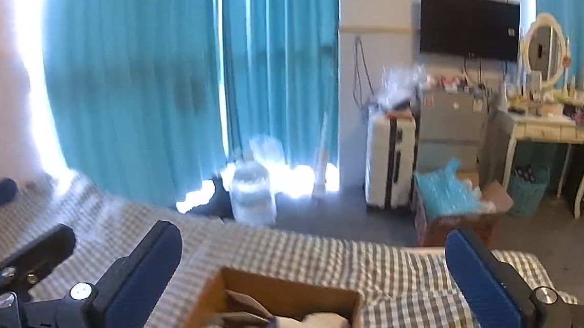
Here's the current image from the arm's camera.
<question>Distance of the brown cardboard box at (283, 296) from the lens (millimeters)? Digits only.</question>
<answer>437</answer>
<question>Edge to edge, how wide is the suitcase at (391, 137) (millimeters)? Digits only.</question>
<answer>288</answer>
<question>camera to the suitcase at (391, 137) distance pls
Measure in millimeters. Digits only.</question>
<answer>1812</answer>
